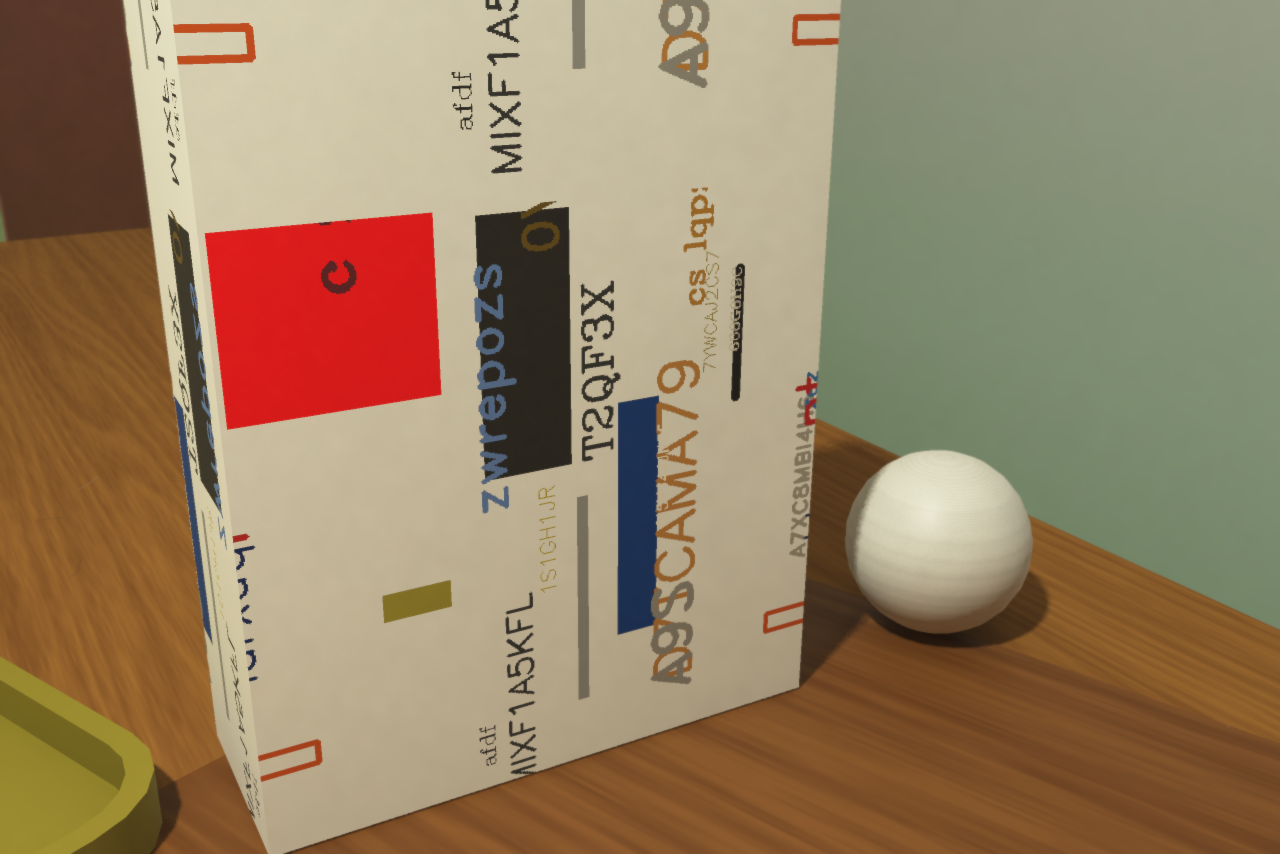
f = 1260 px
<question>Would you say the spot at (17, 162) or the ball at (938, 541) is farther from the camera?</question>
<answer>spot at (17, 162)</answer>
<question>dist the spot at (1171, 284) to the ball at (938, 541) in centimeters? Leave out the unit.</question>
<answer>38.7</answer>
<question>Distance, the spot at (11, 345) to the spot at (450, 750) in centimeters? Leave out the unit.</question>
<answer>48.4</answer>
